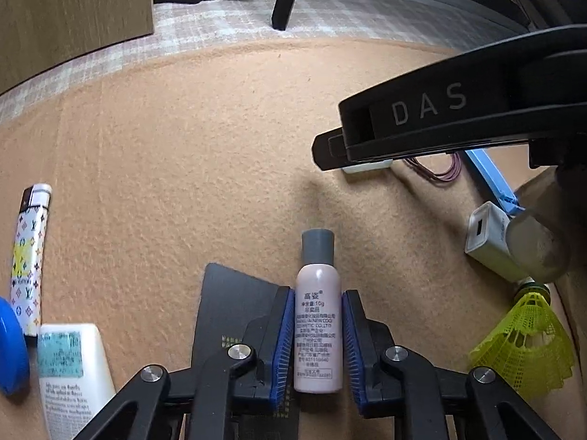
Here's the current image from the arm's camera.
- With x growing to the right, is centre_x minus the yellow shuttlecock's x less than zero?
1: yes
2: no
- 1: yes
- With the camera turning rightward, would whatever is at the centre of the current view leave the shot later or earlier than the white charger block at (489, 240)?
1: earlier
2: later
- 1: earlier
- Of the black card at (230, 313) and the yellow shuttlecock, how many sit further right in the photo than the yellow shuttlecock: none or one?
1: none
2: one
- 1: none
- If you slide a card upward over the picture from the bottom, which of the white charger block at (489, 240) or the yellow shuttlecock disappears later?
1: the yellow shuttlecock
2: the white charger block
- 2: the white charger block
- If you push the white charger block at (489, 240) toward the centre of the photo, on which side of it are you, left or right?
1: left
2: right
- 2: right
